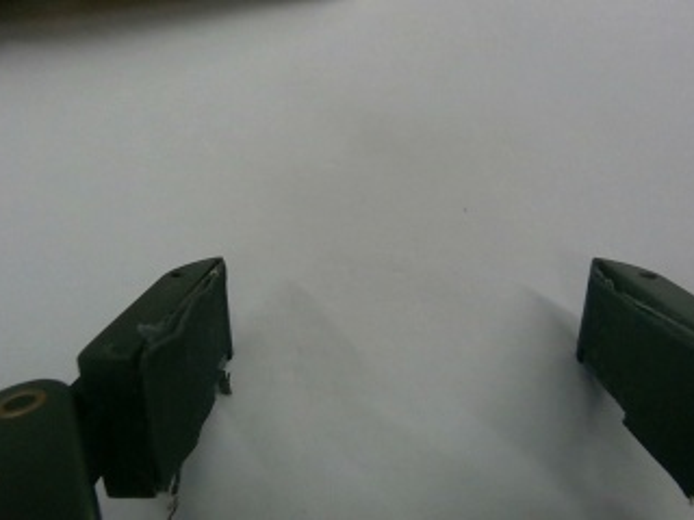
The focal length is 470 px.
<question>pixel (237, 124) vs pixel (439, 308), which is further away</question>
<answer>pixel (237, 124)</answer>
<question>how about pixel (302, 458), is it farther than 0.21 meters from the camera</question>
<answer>no</answer>
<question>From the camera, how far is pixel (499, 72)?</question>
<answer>0.147 meters</answer>
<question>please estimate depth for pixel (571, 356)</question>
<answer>0.101 meters</answer>
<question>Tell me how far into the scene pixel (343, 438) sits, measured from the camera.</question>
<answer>0.094 meters</answer>
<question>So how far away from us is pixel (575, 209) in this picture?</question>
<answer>0.120 meters</answer>
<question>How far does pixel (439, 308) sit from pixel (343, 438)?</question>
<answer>0.035 meters</answer>
